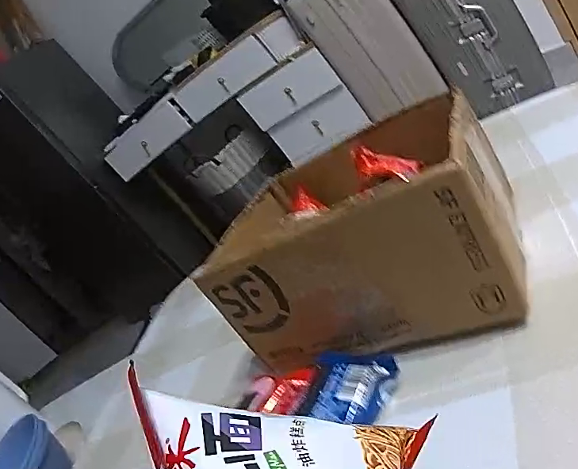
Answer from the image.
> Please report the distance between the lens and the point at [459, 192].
Depth: 0.25 m.
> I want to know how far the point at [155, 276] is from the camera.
It's 2.51 m away.
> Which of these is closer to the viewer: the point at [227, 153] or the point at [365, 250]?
That's the point at [365, 250].
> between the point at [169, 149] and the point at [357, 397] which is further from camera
It would be the point at [169, 149].
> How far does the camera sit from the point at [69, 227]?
2.46 m, roughly.
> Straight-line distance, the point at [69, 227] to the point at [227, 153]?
Approximately 1.02 m.
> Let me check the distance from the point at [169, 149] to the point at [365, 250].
Approximately 2.10 m.
